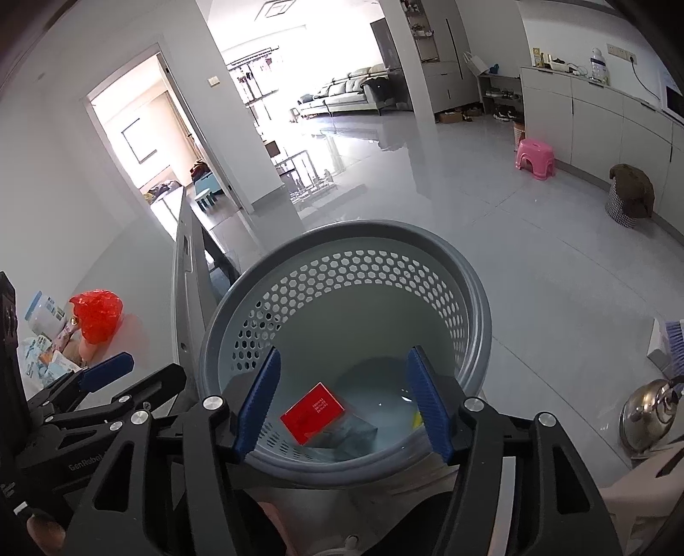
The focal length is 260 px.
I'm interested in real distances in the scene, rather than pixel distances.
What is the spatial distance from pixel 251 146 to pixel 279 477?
7.989 feet

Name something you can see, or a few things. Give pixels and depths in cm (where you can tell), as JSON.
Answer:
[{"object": "red box", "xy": [313, 411], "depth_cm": 21.0}, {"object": "steel kettle", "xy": [647, 412]}]

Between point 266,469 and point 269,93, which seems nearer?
point 266,469

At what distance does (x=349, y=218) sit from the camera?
1.704 meters

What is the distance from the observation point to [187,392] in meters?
0.185

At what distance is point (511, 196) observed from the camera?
4.418 feet

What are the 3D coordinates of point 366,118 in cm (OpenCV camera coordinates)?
(39.3, -290.6, 370.5)

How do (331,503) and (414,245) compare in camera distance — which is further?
(331,503)

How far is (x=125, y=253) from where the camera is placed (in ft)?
1.881

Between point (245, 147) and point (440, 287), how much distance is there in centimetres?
231.9

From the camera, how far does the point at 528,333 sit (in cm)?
80.8

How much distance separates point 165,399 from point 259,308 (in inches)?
7.88

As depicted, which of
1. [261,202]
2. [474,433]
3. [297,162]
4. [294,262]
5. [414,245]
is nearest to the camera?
[474,433]

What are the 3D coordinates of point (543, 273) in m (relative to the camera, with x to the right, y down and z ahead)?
(0.908, -0.083, 0.936)

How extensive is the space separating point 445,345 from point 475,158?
2.173 meters

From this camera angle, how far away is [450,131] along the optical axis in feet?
7.764

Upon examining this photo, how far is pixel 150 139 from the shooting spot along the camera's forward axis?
3777 mm

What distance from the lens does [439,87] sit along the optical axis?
239.4cm
